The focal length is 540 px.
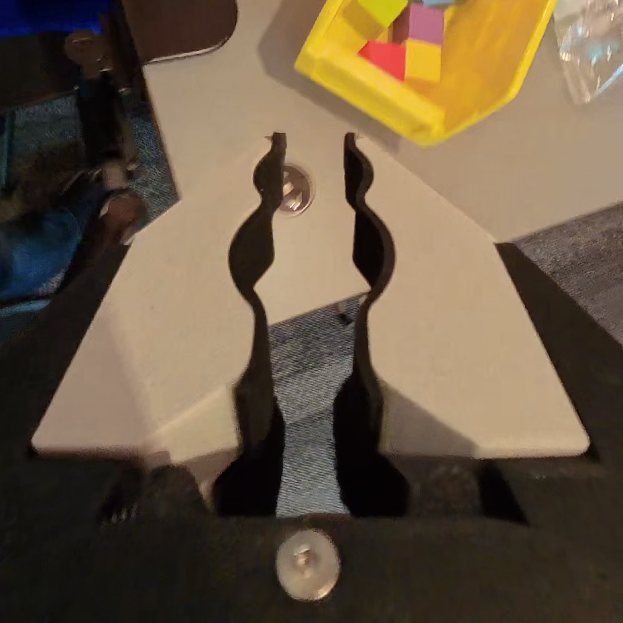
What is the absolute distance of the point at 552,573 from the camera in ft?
0.182

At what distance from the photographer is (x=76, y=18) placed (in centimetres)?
70.5

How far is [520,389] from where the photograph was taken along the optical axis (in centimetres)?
7.4

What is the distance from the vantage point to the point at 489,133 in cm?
36.5

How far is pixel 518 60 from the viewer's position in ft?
0.841

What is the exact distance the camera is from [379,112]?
305mm

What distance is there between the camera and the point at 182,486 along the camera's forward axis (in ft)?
0.212

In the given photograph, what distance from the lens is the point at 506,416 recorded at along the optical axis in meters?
0.071
